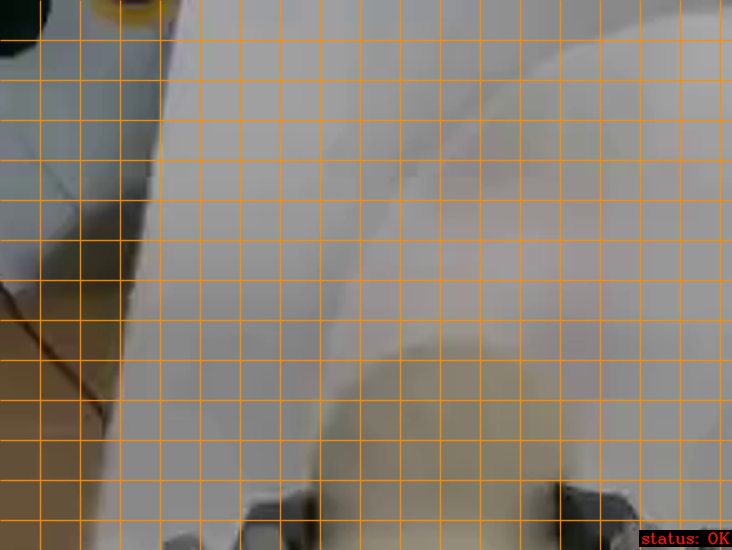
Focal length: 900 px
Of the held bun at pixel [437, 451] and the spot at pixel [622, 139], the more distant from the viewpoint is the spot at pixel [622, 139].
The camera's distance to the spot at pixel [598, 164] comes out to 30.8 centimeters.
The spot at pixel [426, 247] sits 30.0 centimeters from the camera.
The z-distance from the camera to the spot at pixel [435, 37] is 33.2 centimeters.
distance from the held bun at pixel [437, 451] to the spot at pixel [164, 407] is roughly 14.4 centimeters
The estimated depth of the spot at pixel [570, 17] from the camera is 33.3 centimeters.
